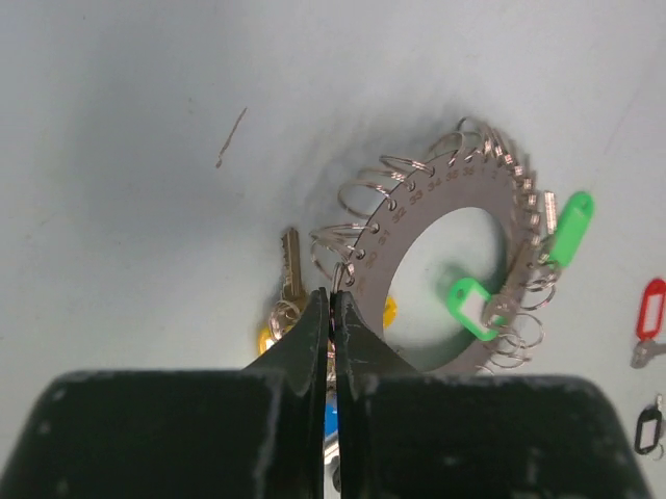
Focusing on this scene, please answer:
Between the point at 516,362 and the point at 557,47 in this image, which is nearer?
the point at 557,47

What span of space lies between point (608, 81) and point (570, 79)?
0.029m

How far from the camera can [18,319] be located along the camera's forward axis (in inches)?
5.74

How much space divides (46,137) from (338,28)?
114mm

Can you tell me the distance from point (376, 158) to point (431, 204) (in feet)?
0.106

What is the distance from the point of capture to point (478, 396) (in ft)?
0.110

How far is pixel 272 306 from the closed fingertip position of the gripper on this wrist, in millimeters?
44

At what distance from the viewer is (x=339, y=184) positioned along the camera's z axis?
0.180 metres

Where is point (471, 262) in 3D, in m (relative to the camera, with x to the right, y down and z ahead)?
(0.074, 0.005, 0.223)

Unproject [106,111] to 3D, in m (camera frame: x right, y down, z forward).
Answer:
(-0.079, -0.049, 0.139)

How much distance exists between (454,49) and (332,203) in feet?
0.294

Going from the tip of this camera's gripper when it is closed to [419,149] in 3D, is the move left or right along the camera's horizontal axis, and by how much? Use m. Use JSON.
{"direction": "right", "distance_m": 0.041}

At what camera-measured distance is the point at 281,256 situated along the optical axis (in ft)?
0.586

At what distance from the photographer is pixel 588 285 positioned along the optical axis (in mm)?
267

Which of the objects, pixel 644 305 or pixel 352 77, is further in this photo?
pixel 644 305

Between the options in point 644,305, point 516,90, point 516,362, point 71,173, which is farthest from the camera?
point 644,305

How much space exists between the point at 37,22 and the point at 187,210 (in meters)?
0.073

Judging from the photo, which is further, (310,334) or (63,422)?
(310,334)

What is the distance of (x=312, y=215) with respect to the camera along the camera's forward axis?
0.588 feet

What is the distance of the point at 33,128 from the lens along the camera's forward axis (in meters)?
0.133

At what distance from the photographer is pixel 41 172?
0.448 feet

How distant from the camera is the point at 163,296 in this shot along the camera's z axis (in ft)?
0.538

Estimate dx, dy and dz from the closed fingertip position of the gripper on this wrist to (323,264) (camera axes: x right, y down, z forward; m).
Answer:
(-0.004, -0.012, 0.038)

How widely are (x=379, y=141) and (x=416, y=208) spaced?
34mm

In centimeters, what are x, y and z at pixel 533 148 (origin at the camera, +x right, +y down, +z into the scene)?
(10.6, -5.6, 21.7)

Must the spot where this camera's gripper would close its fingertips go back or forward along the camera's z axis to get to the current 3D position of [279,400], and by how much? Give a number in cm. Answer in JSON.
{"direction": "back", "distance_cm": 11.1}

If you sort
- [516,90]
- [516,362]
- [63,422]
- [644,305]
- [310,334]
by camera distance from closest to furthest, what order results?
[63,422]
[310,334]
[516,90]
[516,362]
[644,305]
